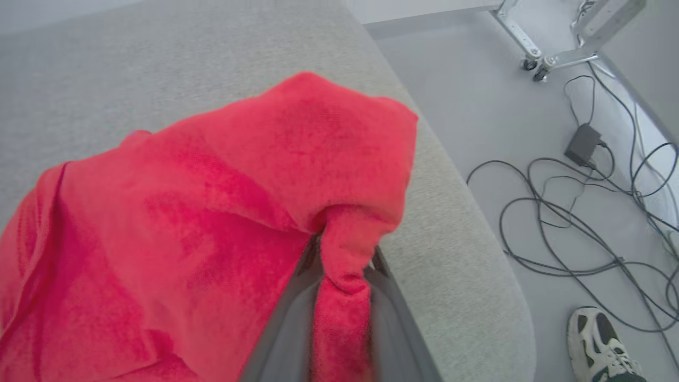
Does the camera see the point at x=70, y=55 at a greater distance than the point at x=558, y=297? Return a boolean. false
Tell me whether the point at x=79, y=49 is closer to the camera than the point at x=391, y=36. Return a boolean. true
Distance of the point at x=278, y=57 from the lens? 27.1 centimeters
